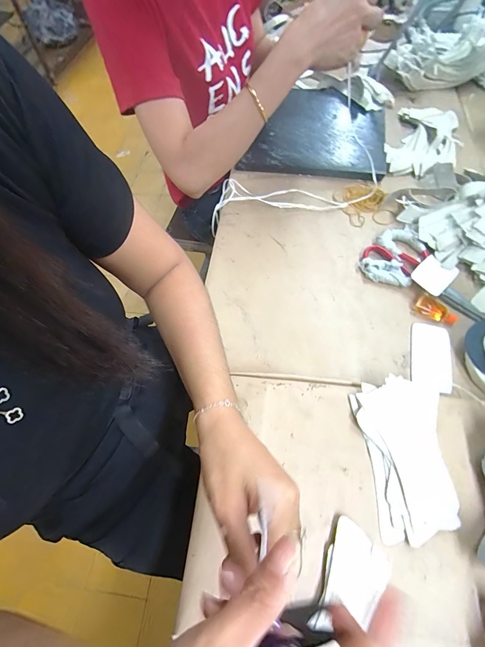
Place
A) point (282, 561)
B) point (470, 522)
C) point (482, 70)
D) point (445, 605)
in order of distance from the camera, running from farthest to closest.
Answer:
1. point (482, 70)
2. point (470, 522)
3. point (445, 605)
4. point (282, 561)

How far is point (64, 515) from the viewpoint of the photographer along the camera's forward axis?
33.9 centimetres

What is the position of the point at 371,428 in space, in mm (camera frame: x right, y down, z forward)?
(159, 130, 356)

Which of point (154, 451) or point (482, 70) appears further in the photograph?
point (482, 70)

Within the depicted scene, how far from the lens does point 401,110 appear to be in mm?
735

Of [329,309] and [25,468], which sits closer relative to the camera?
[25,468]

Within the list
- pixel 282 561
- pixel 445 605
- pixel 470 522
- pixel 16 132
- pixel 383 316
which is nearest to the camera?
pixel 282 561

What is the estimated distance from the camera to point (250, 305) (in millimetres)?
497

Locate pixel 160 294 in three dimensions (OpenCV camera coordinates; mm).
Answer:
(-86, -30, 315)

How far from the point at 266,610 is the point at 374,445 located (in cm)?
26.6

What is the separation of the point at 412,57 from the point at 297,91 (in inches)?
10.60

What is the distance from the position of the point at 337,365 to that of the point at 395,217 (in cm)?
32.7

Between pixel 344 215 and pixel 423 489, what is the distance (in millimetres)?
476

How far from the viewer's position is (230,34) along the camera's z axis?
55.1 cm

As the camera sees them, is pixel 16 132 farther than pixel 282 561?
Yes

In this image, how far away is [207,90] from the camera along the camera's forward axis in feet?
1.783

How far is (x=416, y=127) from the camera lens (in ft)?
2.271

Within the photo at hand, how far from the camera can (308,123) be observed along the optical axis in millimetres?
694

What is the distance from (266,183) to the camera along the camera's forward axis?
64.3 centimetres

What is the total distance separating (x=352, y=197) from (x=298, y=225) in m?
0.130

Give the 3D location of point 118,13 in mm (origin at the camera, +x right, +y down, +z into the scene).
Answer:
(-169, -421, 425)

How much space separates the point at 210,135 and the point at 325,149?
0.305 metres

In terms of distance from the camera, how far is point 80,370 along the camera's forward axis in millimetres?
212
